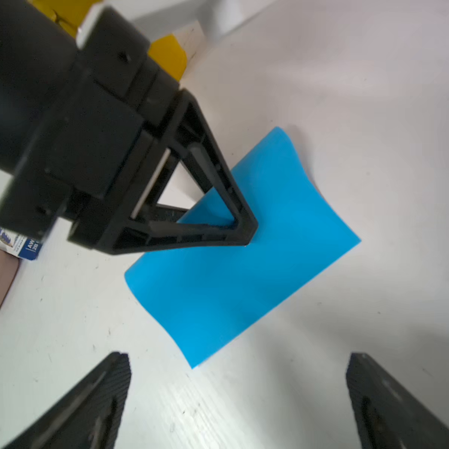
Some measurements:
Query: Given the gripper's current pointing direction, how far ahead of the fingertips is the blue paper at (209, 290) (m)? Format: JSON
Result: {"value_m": 0.055}
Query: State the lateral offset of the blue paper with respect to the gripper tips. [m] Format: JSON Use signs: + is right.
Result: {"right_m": -0.015}
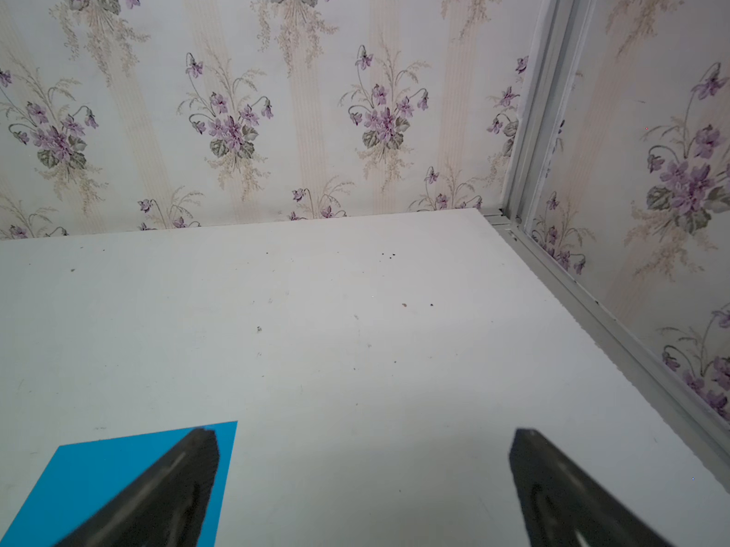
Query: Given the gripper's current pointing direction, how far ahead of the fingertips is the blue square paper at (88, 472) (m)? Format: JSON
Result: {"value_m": 0.060}
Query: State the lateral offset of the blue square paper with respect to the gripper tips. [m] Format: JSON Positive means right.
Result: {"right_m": -0.174}
